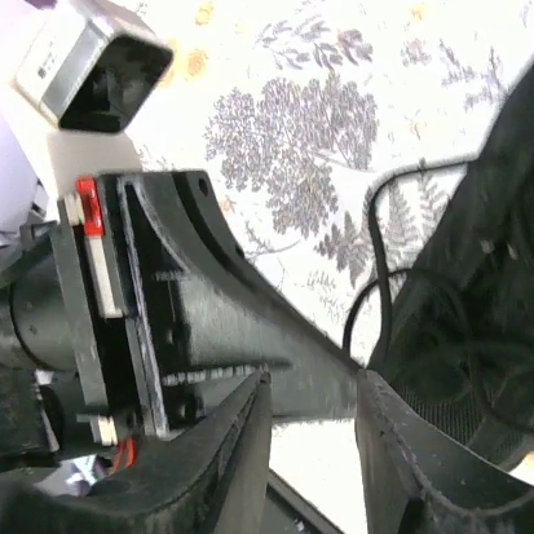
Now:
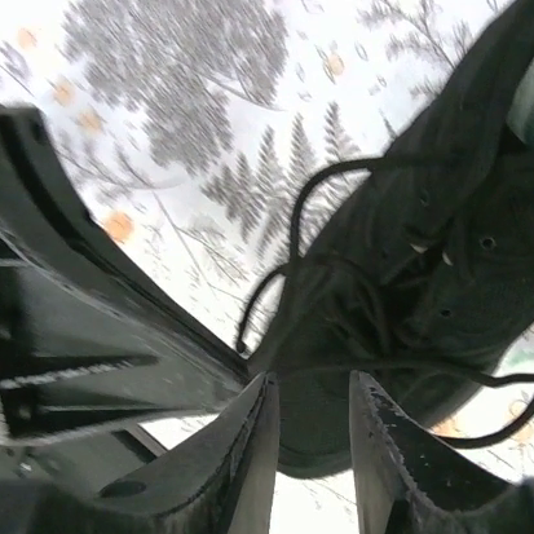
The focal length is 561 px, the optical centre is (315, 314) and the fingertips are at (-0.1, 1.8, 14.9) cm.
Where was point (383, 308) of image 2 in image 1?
[465, 311]
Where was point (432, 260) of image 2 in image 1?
[501, 258]
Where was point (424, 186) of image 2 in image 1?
[483, 190]
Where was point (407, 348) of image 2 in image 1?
[491, 346]
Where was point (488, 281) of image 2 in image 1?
out of view
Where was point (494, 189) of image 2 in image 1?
out of view
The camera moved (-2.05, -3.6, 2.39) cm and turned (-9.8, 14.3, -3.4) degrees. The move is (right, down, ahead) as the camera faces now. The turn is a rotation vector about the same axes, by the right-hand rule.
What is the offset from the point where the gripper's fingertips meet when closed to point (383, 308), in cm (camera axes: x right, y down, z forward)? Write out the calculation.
In image 1: (465, 311)
Lens distortion: small
Without the rotation = (465, 311) rotated by (9.8, -14.3, 3.4) degrees = (325, 220)
Shift in y = 220 - 308 = -88 px
Pixels from centre = 220 - 314 = -94 px
Depth = (focal length * move down - pixels from centre * move ahead) / shift = (561 * (-3.6) - (-94) * 2.39) / (-88) = (-2019.6 - (-224.66)) / (-88) = -1794.94 / (-88) = 20.4 cm
Right of the camera = (x - centre x) * depth / focal length = (383 - 315) * 20.4 / 561 = 2.5 cm
Down from the camera = (y - centre y) * depth / focal length = (308 - 314) * 20.4 / 561 = -0.2 cm
Offset = (right, down, depth) - fingertips = (2.5, -0.2, 20.4) - (-0.1, 1.8, 14.9) = (2.6, -2.0, 5.5) cm
Between the fingers? no
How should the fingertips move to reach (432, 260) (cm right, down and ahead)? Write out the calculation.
In image 1: (501, 258)
Lens distortion: small
Without the rotation = (501, 258) rotated by (9.8, -14.3, 3.4) degrees = (363, 170)
Shift in y = 170 - 260 = -90 px
Pixels from centre = 170 - 314 = -144 px
Depth = (focal length * move down - pixels from centre * move ahead) / shift = (561 * (-3.6) - (-144) * 2.39) / (-90) = (-2019.6 - (-344.16)) / (-90) = -1675.44 / (-90) = 18.6 cm
Right of the camera = (x - centre x) * depth / focal length = (432 - 315) * 18.6 / 561 = 3.9 cm
Down from the camera = (y - centre y) * depth / focal length = (260 - 314) * 18.6 / 561 = -1.8 cm
Offset = (right, down, depth) - fingertips = (3.9, -1.8, 18.6) - (-0.1, 1.8, 14.9) = (4.0, -3.6, 3.7) cm
Between the fingers? no
